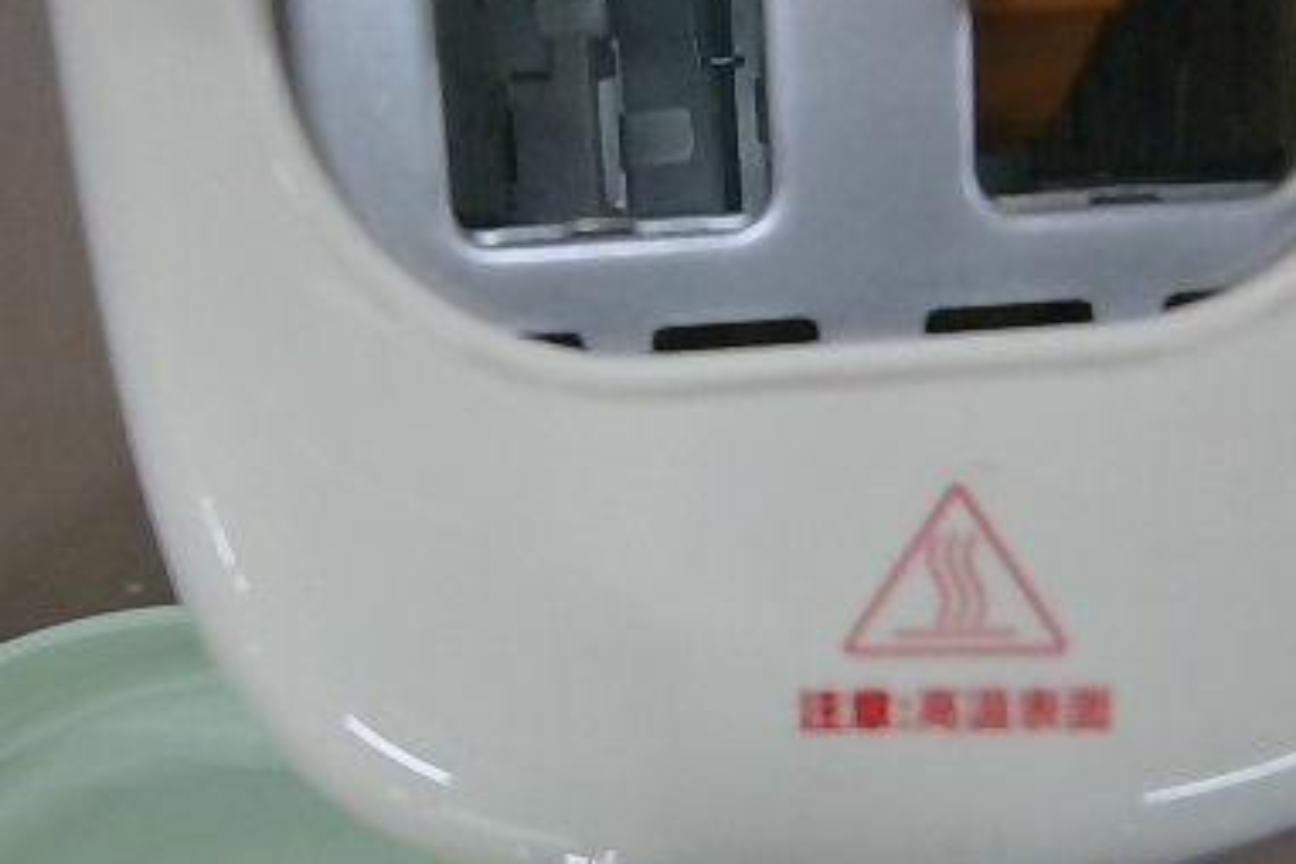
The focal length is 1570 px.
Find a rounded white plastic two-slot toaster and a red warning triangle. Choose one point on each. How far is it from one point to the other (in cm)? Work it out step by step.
Rounded white plastic two-slot toaster: pixel (702, 471), depth ≈ 12.4 cm
Red warning triangle: pixel (960, 596), depth ≈ 12.5 cm
Gap across the image ≈ 2.3 cm
Depth gap = 12.5 − 12.4 = 0.1 cm
Straight-line distance = √(gap across the image² + depth gap²) = √(2.3² + 0.1²) = 2.3 cm
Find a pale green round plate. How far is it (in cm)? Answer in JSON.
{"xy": [76, 777], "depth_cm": 28.4}
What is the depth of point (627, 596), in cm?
12.6
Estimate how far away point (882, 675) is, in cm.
12.6
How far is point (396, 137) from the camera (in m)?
0.123
